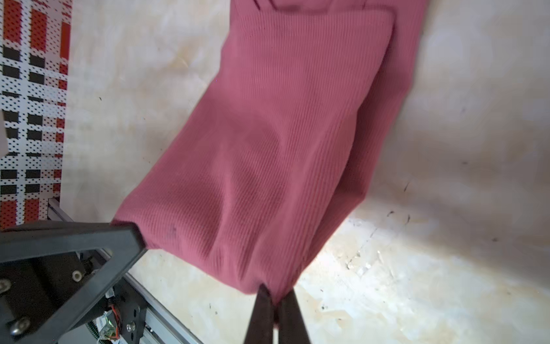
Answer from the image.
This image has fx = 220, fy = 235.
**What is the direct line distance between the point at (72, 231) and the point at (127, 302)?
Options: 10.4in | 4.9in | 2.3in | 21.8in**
10.4in

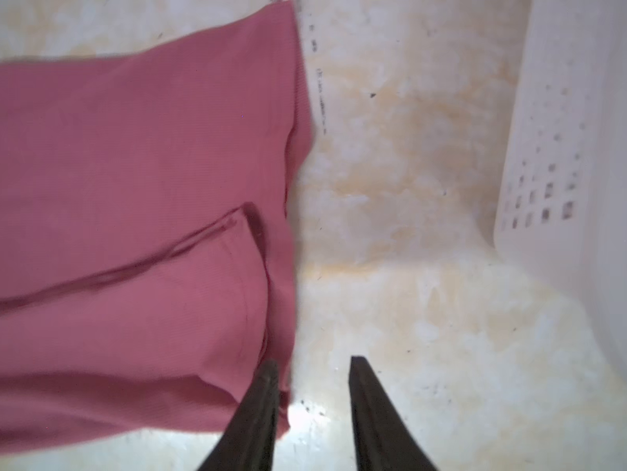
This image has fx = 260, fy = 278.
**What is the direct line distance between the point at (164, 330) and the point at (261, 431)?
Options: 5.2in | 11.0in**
5.2in

